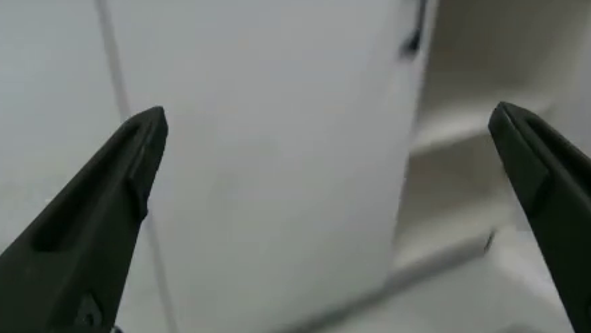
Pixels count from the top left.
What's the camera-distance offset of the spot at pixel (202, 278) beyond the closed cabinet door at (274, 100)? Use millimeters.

Approx. 99 mm

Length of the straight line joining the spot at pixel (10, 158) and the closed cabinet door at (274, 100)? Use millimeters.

Approx. 276 mm

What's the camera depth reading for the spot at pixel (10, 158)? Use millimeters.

Approx. 420 mm

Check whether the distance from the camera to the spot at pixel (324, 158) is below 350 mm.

No

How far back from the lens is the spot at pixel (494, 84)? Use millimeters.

Approx. 889 mm

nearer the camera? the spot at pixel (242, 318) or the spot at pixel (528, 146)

The spot at pixel (528, 146)

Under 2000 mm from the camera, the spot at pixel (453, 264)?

Yes

